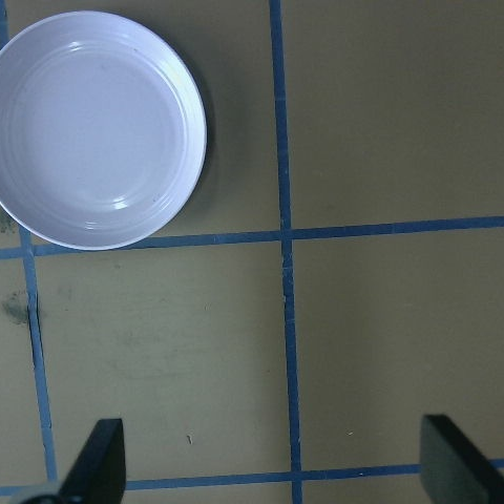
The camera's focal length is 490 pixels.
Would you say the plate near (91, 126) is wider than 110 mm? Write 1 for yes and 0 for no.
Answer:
1
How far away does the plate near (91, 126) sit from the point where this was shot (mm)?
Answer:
433
